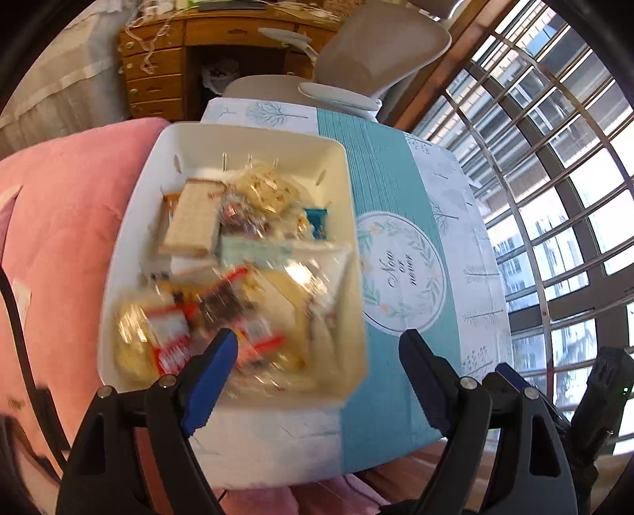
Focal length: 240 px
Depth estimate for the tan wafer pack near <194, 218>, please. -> Approx. 10 inches
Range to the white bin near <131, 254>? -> Approx. 8 inches
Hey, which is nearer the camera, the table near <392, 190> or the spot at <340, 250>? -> The spot at <340, 250>
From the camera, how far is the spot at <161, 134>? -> Approx. 9 inches
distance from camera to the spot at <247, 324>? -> Approx. 7 inches
